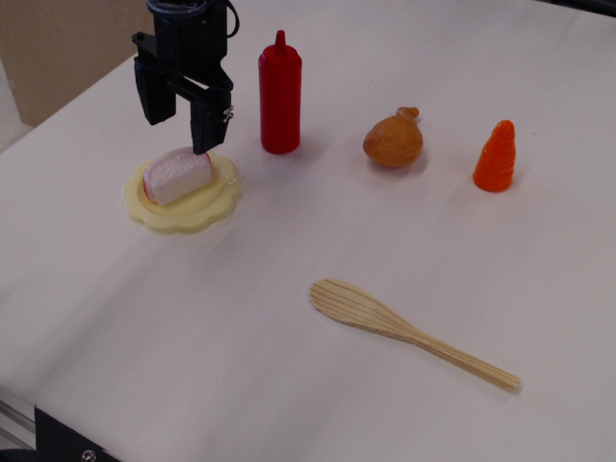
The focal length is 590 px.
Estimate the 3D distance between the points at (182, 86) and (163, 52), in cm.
2.8
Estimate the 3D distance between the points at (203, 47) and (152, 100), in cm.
7.2
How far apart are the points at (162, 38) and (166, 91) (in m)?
0.067
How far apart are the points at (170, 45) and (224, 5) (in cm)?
4.9
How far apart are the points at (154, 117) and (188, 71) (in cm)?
7.5
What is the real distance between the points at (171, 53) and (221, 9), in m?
0.048
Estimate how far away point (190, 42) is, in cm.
41.0
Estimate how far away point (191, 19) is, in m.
0.400
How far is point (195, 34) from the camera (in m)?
0.410
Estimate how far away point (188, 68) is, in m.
0.422
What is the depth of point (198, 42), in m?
0.417
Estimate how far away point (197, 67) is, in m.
0.425
